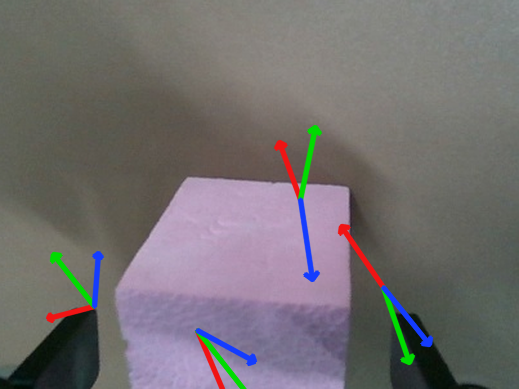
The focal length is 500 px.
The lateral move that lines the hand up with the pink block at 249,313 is 4 millimetres right.
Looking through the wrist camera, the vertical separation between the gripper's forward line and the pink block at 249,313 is 27 millimetres up.
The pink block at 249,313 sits 120 millimetres from the camera.
